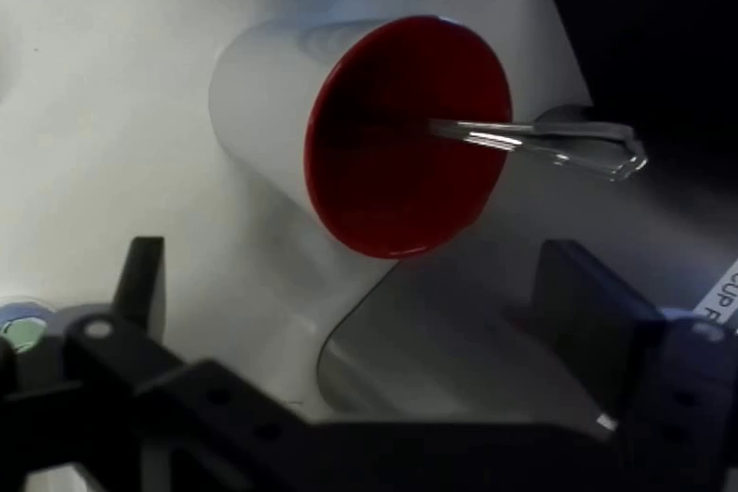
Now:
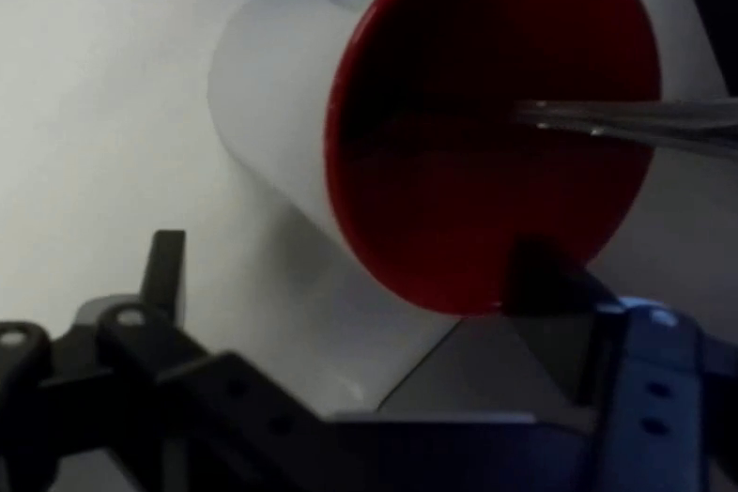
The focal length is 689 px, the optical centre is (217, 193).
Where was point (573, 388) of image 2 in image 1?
on the gripper
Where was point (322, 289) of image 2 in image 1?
[288, 247]
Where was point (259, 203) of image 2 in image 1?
[243, 182]
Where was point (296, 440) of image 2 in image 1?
on the gripper
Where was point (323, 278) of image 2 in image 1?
[289, 238]
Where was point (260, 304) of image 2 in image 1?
[242, 258]
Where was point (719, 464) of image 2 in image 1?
on the gripper
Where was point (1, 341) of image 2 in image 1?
on the gripper
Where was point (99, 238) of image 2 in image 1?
[126, 210]
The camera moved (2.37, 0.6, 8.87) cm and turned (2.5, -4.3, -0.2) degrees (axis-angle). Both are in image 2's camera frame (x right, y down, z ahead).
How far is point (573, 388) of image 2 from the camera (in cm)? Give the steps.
Match in image 1: it moves with the camera, so can't triangulate
Estimated depth ≈ 13.3 cm
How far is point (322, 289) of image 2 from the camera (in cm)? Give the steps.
Match in image 1: (288, 247)
Lens distortion: small
Without the rotation = (288, 247) rotated by (-2.5, 4.3, 0.2) degrees = (341, 278)
Shift in x = 341 − 322 = 19 px
Pixels from centre = 341 − 217 = 124 px
Depth = (focal length × move right − pixels from centre × move ahead) / shift = (689 × 2.37 − 124 × 8.87) / 19 = (1632.93 − 1099.88) / 19 = 533.05 / 19 = 28.1 cm
